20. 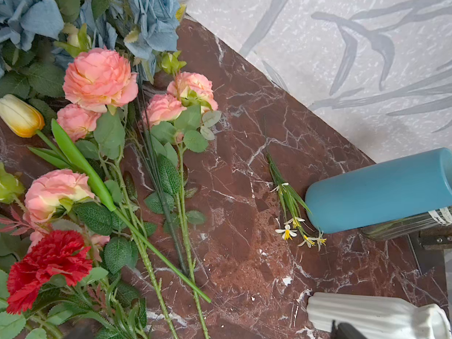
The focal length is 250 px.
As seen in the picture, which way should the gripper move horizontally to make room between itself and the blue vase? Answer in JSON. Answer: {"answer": "left"}
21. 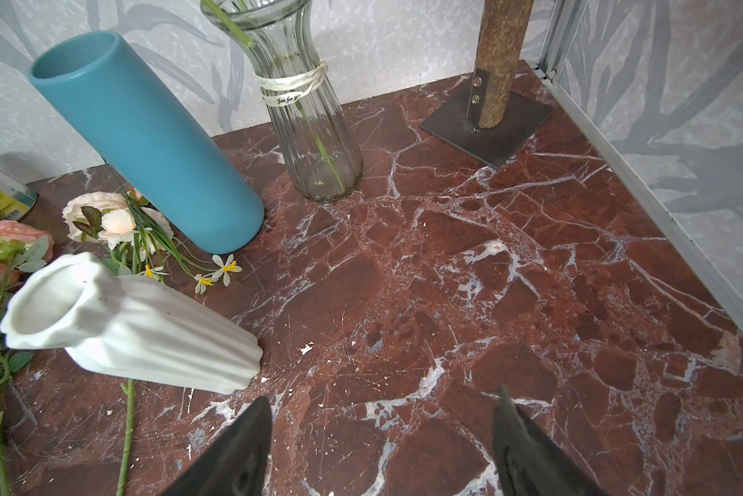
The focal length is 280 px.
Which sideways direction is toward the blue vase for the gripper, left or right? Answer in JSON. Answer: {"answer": "left"}
